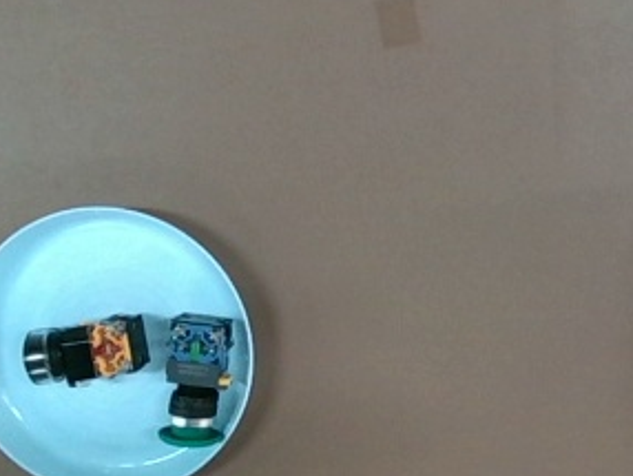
- camera to the spot at [222, 266] distance pls
In centimeters, please. Number only.
= 55.5
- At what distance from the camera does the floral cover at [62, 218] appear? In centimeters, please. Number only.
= no floral cover in this image
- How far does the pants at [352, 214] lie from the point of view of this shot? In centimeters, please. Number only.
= not in this picture
